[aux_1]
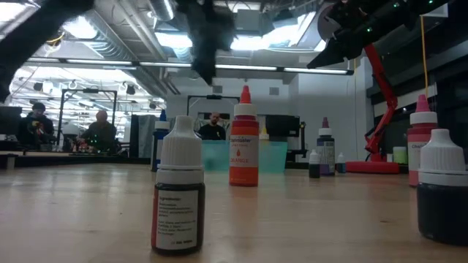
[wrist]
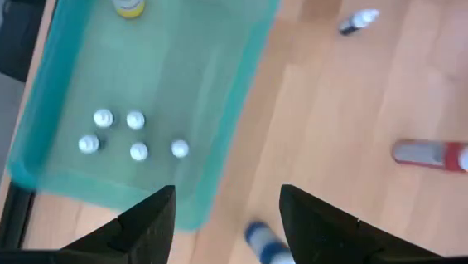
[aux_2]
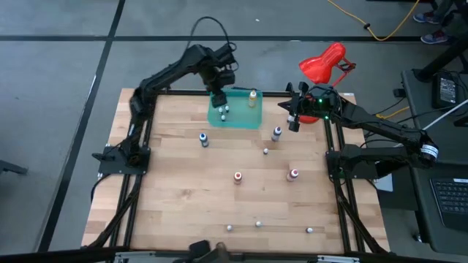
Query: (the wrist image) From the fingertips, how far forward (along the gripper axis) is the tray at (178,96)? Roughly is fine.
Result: 220mm ahead.
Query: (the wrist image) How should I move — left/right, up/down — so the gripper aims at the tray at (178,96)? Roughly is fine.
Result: 42mm left and 5mm up, then it's aligned.
